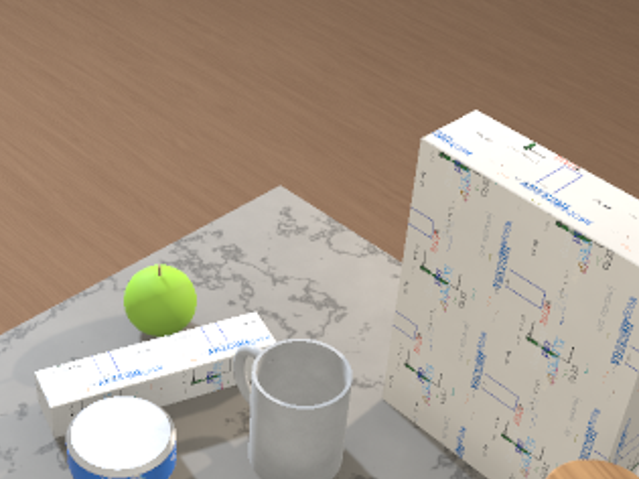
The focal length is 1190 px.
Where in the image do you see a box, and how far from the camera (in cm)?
(151, 370), 96.4 cm

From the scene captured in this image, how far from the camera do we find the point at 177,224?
230.3 centimetres

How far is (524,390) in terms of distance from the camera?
871 mm

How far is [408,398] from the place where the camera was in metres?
0.979

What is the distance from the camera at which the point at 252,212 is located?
1.203 metres

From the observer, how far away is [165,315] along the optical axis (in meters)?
1.014

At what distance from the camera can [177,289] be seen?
1019mm

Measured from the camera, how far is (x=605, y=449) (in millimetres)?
833

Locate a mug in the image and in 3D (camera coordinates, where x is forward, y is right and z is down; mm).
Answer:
(289,431), at (880, -23, 143)
